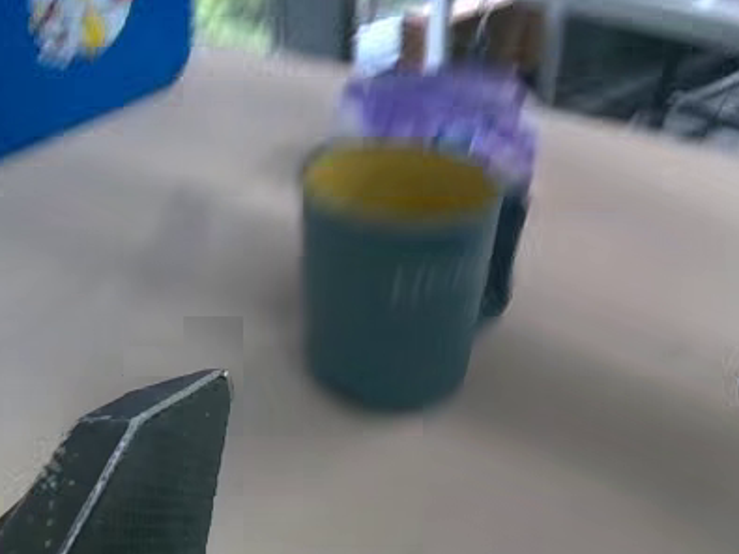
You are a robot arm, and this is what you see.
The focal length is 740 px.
which is deeper the mug seen at (x=395, y=272) or the surface at (x=410, y=109)
Reply in plain English.
Looks like the surface at (x=410, y=109).
which is deeper the surface at (x=14, y=156) or the surface at (x=478, y=377)
Reply in plain English.
Looks like the surface at (x=14, y=156).
which is deeper the surface at (x=66, y=451) or the surface at (x=60, y=4)
Reply in plain English.
Looks like the surface at (x=60, y=4).
which is deeper the surface at (x=51, y=483) or the surface at (x=120, y=309)
Reply in plain English.
Looks like the surface at (x=120, y=309).
